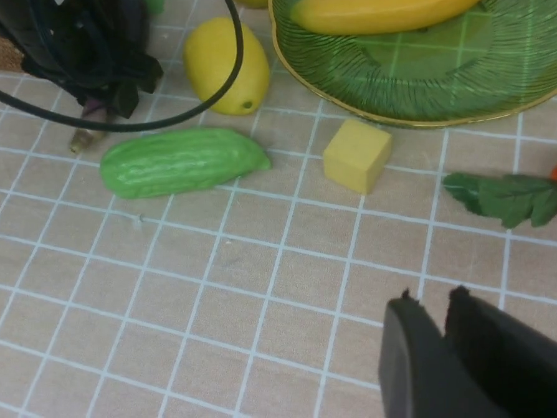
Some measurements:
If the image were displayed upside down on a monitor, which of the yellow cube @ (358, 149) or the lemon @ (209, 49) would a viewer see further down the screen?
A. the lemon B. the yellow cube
A.
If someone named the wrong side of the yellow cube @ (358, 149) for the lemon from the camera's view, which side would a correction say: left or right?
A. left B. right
A.
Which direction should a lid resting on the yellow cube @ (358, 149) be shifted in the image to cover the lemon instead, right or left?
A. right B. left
B.
